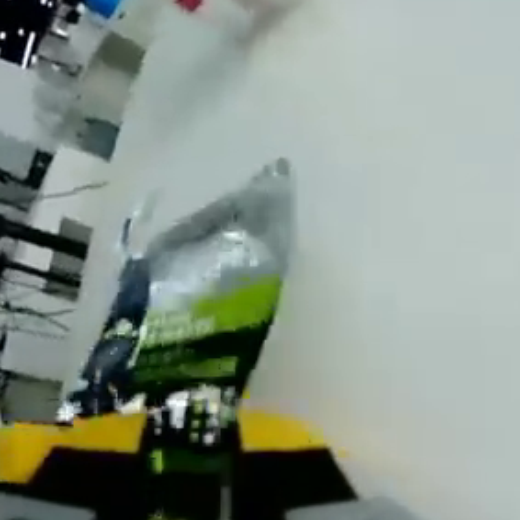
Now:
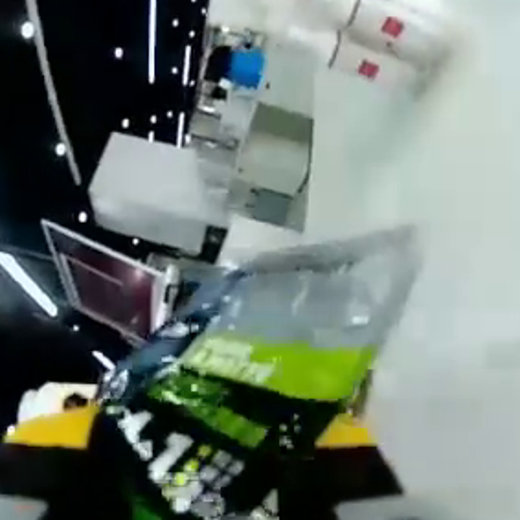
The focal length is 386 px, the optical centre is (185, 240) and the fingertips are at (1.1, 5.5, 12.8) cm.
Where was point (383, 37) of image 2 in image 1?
out of view
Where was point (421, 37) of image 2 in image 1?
out of view
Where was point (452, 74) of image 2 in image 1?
[292, 16]
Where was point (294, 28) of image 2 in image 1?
out of view
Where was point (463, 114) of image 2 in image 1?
[290, 62]
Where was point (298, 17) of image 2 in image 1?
out of view
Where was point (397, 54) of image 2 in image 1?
out of view
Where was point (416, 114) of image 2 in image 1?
[243, 54]
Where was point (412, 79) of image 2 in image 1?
[244, 17]
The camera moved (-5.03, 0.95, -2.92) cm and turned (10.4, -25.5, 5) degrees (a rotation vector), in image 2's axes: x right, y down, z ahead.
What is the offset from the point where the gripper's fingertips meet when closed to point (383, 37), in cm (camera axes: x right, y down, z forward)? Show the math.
Same point in image 1: out of view, so can't triangulate
Depth ≈ 21.6 cm
Right of the camera ≈ 13.8 cm
Down from the camera ≈ -14.2 cm
From the fingertips = (right, down, depth) - fingertips = (13.8, -14.2, 21.6) - (1.1, 5.5, 12.8) = (12.7, -19.7, 8.8) cm
Between the fingers? no
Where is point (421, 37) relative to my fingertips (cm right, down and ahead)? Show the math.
Same point in image 1: out of view, so can't triangulate
Depth ≈ 20.2 cm
Right of the camera ≈ 16.3 cm
Down from the camera ≈ -14.1 cm
From the fingertips = (right, down, depth) - fingertips = (16.3, -14.1, 20.2) - (1.1, 5.5, 12.8) = (15.2, -19.6, 7.4) cm
Between the fingers? no
